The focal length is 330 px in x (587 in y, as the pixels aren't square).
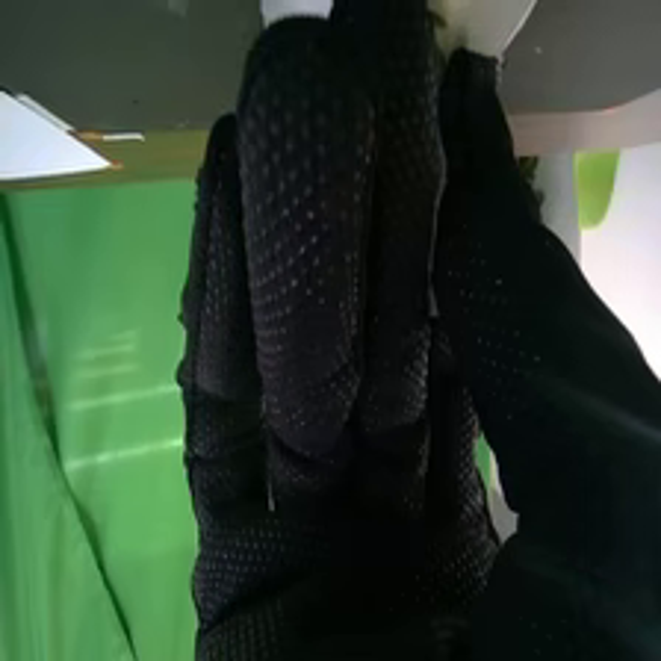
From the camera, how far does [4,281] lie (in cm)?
102.9

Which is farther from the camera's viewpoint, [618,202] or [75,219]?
[618,202]

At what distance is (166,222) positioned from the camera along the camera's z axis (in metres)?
1.110

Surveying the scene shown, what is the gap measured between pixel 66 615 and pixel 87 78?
142.9 centimetres

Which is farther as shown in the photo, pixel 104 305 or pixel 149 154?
pixel 104 305

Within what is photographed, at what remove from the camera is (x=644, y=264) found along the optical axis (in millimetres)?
2254

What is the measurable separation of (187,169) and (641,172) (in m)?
2.843

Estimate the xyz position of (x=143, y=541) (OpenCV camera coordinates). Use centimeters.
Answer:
(-67.9, 42.6, 117.7)

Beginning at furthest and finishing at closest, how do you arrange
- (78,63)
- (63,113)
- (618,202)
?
(618,202)
(63,113)
(78,63)

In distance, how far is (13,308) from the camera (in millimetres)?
1039

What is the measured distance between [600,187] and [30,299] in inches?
121.69

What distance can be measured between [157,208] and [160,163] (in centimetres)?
94.3

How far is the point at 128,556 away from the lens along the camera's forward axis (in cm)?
117.3

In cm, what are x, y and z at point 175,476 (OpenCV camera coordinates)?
(-56.1, 29.6, 117.7)

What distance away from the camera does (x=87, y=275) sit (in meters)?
1.069

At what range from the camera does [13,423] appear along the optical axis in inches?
42.06

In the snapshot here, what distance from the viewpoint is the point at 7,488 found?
1.079 meters

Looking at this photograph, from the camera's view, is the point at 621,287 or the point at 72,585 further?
the point at 621,287

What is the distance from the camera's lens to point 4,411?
3.487 ft

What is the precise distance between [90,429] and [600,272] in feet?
10.023

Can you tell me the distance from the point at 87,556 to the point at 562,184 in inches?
118.41

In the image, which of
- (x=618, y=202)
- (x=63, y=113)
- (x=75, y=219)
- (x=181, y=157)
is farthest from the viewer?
(x=618, y=202)

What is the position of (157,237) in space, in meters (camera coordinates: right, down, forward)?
(-0.587, -0.171, 1.106)
